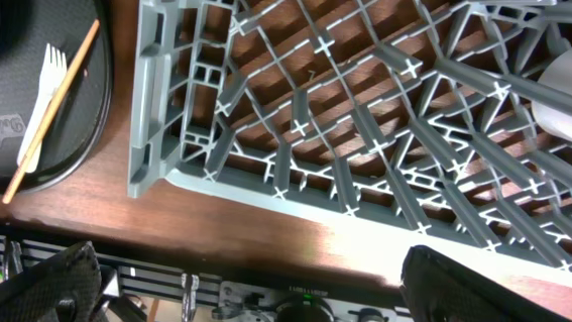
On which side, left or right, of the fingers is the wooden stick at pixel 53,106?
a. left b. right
a.

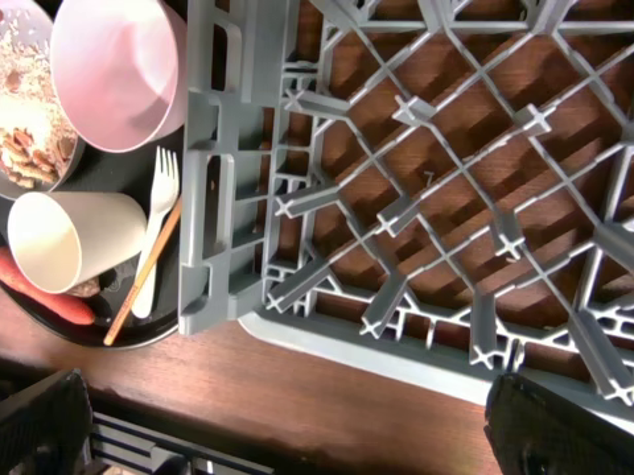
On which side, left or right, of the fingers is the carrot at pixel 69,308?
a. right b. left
b.

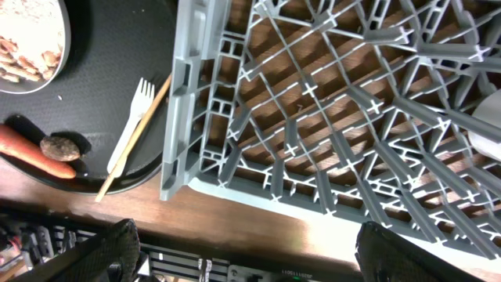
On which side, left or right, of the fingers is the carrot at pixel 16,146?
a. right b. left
b.

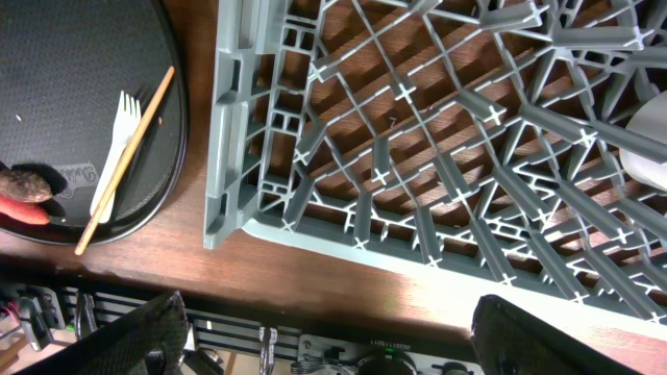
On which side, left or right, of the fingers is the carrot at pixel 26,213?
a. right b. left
b.

